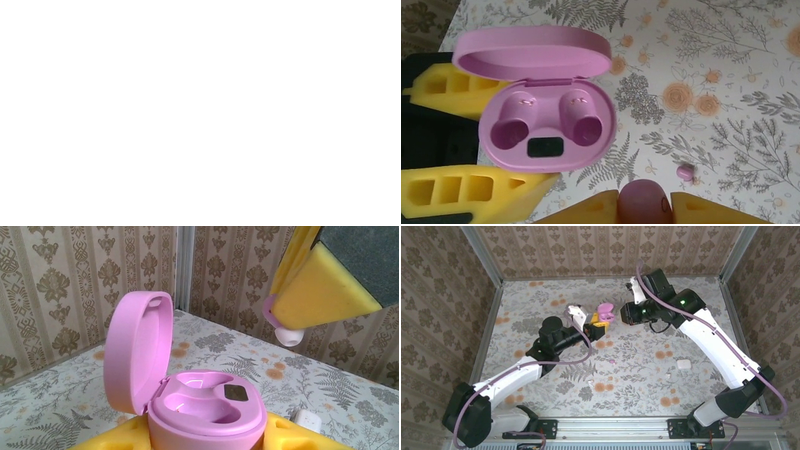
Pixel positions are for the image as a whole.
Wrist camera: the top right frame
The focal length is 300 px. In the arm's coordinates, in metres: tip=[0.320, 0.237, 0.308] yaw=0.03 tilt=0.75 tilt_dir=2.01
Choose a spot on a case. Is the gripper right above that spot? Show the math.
Case: pixel (545, 116)
Going straight down, the gripper lands at: (645, 205)
Error right in the image ≈ -0.048 m
Error up in the image ≈ 0.033 m
Image right, in the arm's axes = (cos(yaw), sin(yaw)) = (cos(0.03), sin(0.03)) = (1.000, 0.030)
Image up, in the arm's axes = (-sin(yaw), cos(yaw)) = (-0.030, 1.000)
Move = error right * image right + error up * image up = -0.048 * (1.000, 0.030) + 0.033 * (-0.030, 1.000) = (-0.049, 0.032) m
Goal = tip + move = (0.320, 0.237) + (-0.049, 0.032) = (0.271, 0.269) m
Length of the move = sqrt((-0.049)^2 + 0.032^2) = 0.059 m
Lined up (within 0.02 m)? 0.059 >= 0.02, so no
